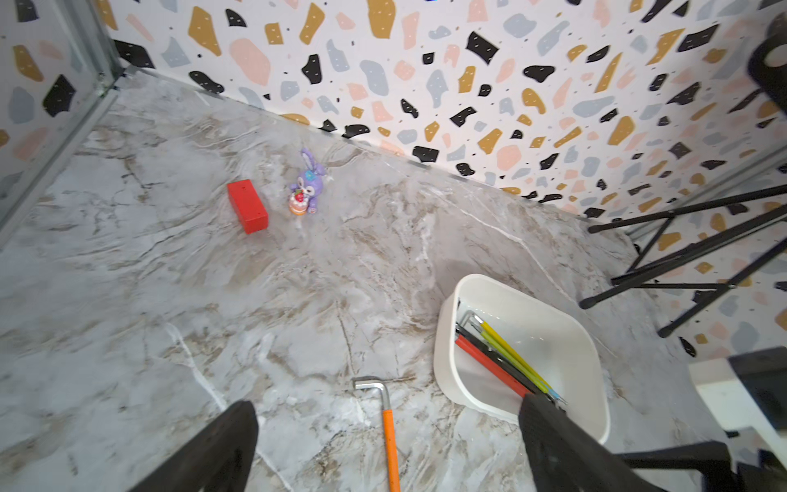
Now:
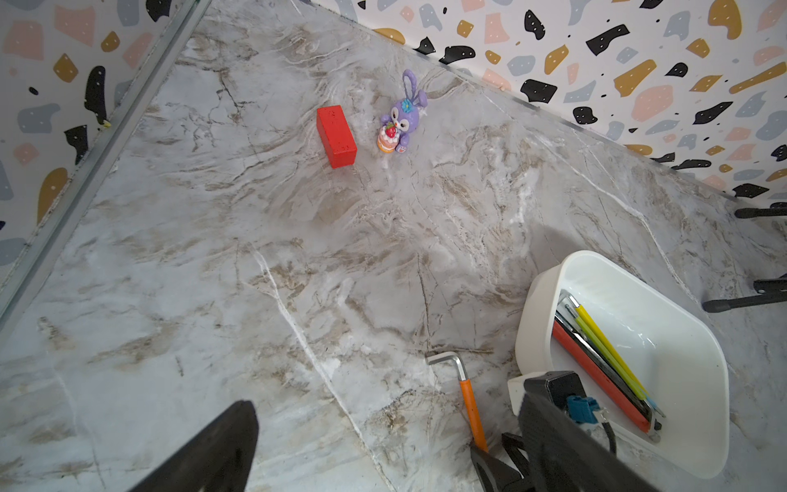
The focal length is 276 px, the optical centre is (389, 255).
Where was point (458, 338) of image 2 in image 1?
[382, 371]
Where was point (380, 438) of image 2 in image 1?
[313, 489]
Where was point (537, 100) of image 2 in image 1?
[427, 160]
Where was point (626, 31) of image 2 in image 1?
[474, 111]
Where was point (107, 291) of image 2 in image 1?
out of view
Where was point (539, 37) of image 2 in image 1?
[415, 116]
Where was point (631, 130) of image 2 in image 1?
[501, 177]
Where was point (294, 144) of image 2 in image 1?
[206, 216]
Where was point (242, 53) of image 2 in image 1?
[149, 141]
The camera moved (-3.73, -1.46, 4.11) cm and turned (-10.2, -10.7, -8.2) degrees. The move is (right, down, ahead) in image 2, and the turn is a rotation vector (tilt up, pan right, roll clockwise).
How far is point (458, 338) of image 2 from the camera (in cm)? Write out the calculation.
Same point in image 1: (382, 371)
Lens distortion: small, but non-square pixels can throw off triangulation
Depth ≈ 31.4 cm
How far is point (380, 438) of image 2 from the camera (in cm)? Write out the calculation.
Same point in image 1: (313, 489)
Lens distortion: small, but non-square pixels can throw off triangulation
Depth ≈ 26.8 cm
